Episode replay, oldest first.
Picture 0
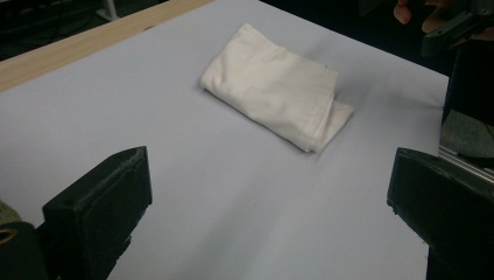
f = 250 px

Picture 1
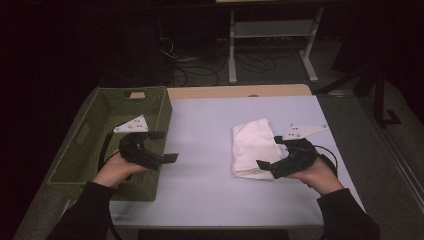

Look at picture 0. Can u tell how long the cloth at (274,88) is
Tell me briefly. The estimated length of the cloth at (274,88) is 200 millimetres.
